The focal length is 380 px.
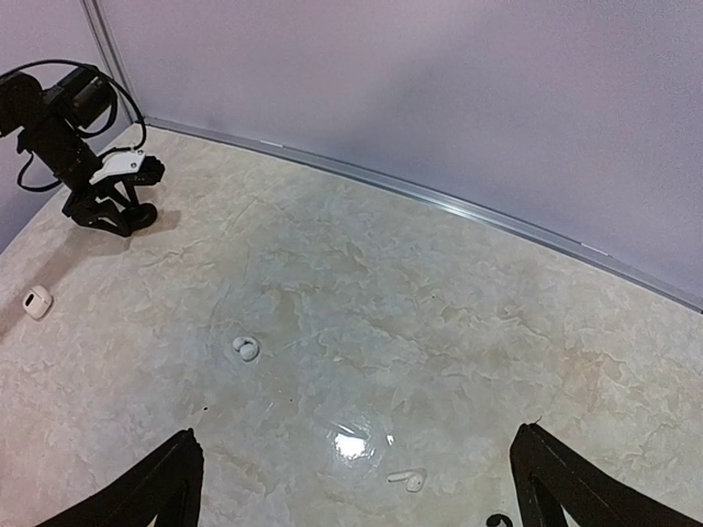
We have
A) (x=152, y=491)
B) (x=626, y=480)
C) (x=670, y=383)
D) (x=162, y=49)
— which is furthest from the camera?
(x=162, y=49)

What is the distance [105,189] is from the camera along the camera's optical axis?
40.7 centimetres

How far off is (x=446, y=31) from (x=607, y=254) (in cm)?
35.6

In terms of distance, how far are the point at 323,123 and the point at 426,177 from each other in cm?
16.7

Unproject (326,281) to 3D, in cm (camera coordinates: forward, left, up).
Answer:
(41.8, 2.9, -2.2)

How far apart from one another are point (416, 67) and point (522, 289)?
282 mm

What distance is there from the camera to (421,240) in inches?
17.63

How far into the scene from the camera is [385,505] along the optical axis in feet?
0.909

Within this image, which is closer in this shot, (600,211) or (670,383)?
(670,383)

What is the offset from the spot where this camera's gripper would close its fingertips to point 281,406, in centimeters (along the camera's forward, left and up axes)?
(24.2, 6.9, -8.5)

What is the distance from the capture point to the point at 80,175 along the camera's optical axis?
38.0 centimetres

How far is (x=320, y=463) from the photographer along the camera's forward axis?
0.302m

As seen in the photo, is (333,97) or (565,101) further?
(333,97)

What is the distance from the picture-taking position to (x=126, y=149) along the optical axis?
0.415 metres

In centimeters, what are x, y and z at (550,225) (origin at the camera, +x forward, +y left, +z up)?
(45.7, -26.7, 4.9)

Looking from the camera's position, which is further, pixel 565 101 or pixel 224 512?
pixel 565 101

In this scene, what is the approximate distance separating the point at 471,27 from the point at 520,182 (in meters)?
0.203

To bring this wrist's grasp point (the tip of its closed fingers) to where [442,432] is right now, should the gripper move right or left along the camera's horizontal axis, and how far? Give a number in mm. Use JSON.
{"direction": "right", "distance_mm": 81}

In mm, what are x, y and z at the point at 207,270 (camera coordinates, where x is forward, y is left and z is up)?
(434, 178, -10)

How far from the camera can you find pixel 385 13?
0.350 meters

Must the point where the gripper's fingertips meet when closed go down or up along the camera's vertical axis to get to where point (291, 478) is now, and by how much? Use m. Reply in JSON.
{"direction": "down", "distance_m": 0.140}

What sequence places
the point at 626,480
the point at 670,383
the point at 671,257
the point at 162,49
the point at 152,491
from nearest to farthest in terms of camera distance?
the point at 152,491 → the point at 626,480 → the point at 670,383 → the point at 671,257 → the point at 162,49

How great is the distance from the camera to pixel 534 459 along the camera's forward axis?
8.0cm

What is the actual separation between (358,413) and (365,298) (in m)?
0.126

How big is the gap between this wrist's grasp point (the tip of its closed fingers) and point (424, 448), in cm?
25.0

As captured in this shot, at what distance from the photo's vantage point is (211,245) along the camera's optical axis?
0.457 m

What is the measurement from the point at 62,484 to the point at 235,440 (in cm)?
22.3
